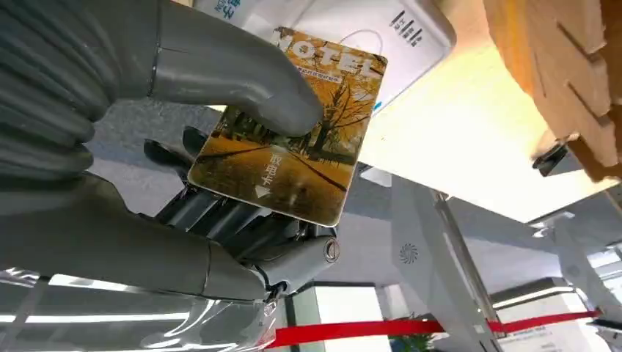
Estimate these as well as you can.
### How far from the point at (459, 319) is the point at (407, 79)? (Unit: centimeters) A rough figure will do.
126

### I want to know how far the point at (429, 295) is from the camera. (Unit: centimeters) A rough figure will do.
129

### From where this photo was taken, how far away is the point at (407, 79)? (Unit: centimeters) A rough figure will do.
19

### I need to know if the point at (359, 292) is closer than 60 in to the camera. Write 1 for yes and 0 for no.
0

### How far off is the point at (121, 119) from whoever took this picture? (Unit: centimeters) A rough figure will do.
108

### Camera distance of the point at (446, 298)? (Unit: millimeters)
1239

